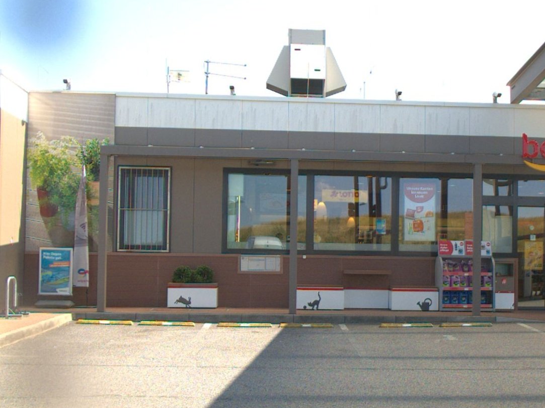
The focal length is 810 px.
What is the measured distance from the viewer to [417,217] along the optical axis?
1788 cm

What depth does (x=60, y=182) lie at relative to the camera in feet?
57.5

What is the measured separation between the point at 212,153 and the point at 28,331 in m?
5.06

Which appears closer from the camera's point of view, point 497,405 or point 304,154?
point 497,405

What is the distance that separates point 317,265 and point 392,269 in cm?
161

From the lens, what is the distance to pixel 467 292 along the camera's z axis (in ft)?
55.6

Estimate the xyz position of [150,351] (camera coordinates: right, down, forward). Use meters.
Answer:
(-1.69, 1.97, 11.45)

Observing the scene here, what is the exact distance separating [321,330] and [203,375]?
206 inches

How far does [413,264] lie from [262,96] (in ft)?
15.6

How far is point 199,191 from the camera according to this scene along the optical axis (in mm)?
17612

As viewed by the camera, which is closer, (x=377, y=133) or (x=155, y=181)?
(x=377, y=133)

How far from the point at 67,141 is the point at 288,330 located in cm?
648

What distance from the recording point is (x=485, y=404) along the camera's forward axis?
7.84 metres

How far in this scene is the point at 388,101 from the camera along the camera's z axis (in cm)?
1771

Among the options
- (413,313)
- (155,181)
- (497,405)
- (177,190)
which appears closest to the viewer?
(497,405)

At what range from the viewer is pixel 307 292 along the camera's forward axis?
1693 centimetres

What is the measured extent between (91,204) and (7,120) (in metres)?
2.37

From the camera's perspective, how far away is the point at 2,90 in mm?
15958

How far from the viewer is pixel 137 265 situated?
57.3 feet

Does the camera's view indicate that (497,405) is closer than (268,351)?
Yes

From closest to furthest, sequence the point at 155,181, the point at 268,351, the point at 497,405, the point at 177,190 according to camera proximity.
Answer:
the point at 497,405 < the point at 268,351 < the point at 177,190 < the point at 155,181

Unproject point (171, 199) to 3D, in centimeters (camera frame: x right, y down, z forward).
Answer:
(-214, -9, 1756)

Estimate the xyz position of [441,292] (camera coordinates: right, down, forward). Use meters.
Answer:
(3.56, 1.77, 16.89)
